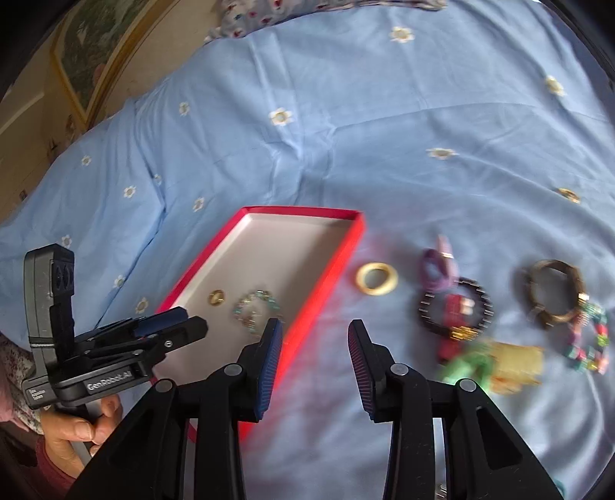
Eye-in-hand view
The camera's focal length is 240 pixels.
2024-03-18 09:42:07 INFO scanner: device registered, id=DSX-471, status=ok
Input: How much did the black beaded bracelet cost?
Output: I can't tell the black beaded bracelet's price from a photo.
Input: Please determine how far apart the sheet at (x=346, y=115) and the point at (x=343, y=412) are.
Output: approx. 0.470m
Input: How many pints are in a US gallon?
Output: There are 8 pints in a US gallon.
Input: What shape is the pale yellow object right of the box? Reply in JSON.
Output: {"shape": "ring"}
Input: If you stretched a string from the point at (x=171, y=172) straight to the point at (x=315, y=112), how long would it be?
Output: approx. 0.512m
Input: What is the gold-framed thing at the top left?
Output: A framed picture
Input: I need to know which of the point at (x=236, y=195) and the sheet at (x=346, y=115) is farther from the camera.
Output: the point at (x=236, y=195)
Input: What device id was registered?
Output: The registered device id is DSX-471.
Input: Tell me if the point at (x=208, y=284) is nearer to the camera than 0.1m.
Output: no
